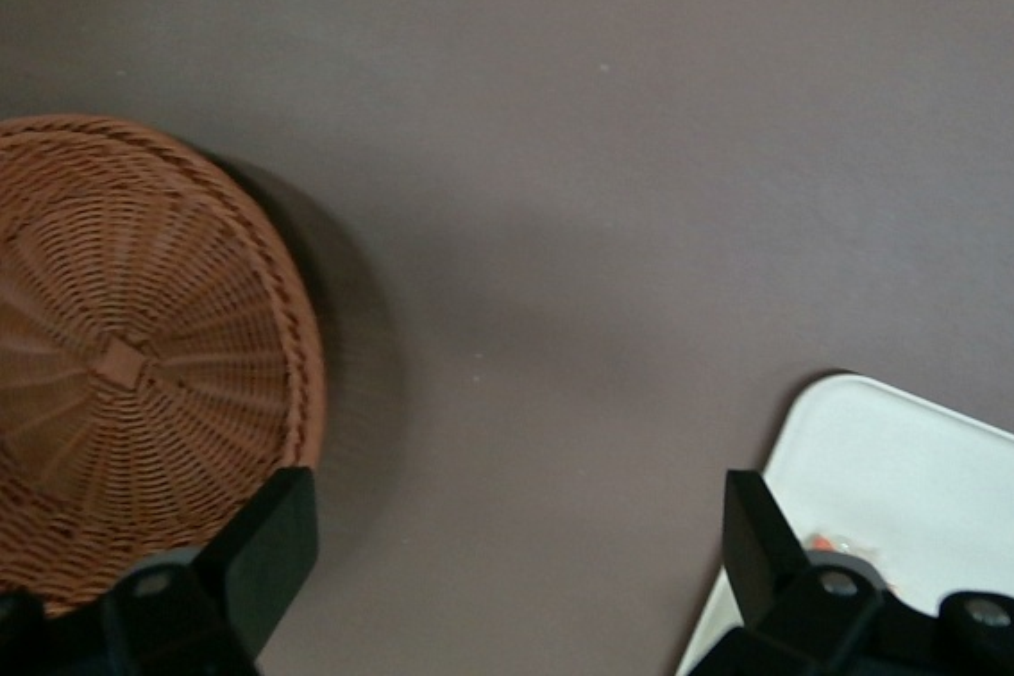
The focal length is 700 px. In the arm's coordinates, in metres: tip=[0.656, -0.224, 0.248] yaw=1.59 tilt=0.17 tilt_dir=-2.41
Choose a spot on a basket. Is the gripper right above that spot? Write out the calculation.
Basket: pixel (126, 356)
Spot straight below the gripper: (602, 330)
Error right in the picture ~ -0.287 m
Error up in the picture ~ -0.013 m
Picture right, in the arm's axes = (cos(yaw), sin(yaw)) = (cos(1.59), sin(1.59)) = (-0.019, 1.000)
Picture up, in the arm's axes = (-sin(yaw), cos(yaw)) = (-1.000, -0.019)
Move = error right * picture right + error up * picture up = -0.287 * (-0.019, 1.000) + (-0.013) * (-1.000, -0.019) = (0.018, -0.287) m
New position = tip + move = (0.656, -0.224) + (0.018, -0.287) = (0.674, -0.511) m
Distance to move = sqrt(0.018**2 + (-0.287)**2) = 0.288 m
Lined up (within 0.02 m)? 0.288 >= 0.02, so no
